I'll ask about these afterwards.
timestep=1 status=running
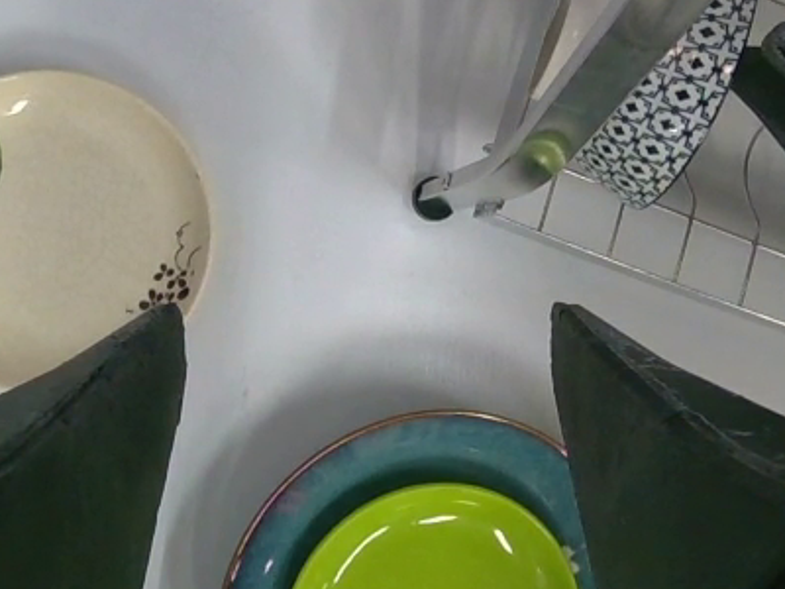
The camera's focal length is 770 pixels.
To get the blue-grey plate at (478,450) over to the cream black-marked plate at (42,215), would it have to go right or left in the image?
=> Left
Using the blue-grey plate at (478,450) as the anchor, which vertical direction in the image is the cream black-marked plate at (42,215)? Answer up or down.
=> Up
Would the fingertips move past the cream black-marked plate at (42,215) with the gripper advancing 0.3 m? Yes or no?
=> Yes
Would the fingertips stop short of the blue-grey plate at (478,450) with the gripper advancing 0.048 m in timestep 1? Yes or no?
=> Yes
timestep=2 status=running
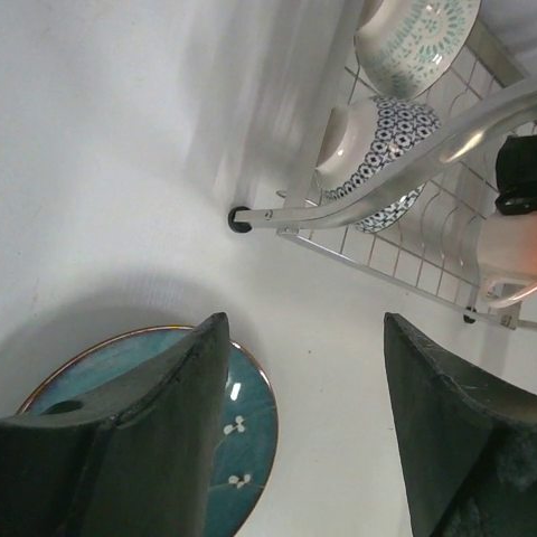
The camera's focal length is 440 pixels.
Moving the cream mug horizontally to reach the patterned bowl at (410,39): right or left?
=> Left
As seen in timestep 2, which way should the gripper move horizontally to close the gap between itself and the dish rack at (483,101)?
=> Right
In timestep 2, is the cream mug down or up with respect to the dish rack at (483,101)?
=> Down
